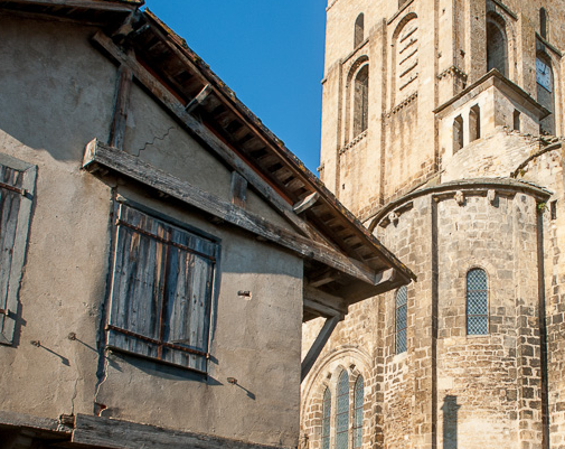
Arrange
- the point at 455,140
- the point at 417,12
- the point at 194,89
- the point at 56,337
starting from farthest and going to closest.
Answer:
the point at 417,12 > the point at 455,140 > the point at 194,89 > the point at 56,337

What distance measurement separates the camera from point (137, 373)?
27.3ft

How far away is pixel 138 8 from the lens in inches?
355

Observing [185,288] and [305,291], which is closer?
[185,288]

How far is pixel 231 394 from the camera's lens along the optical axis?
8996 millimetres

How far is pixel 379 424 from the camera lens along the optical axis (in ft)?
60.9

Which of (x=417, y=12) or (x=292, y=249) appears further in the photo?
(x=417, y=12)

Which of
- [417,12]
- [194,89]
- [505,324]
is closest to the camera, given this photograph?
[194,89]

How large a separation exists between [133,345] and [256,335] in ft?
5.32

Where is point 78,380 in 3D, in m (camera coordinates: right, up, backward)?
(-1.84, -1.42, -7.88)

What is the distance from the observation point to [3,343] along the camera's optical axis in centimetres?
752

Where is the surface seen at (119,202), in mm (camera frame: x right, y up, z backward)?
(-1626, 218, -8748)

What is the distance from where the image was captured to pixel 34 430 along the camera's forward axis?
7.35 meters

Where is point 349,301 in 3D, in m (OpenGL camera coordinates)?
(0.93, -1.07, -11.72)

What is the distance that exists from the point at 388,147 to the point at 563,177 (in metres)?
9.82

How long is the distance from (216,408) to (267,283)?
167cm

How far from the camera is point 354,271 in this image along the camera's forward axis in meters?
10.7

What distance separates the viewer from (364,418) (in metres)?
19.4

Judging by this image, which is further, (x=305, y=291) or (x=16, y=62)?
(x=305, y=291)

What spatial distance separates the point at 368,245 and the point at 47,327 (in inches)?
172

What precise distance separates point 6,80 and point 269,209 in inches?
130

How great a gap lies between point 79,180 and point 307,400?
47.1 feet

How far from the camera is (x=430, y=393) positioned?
55.1 feet
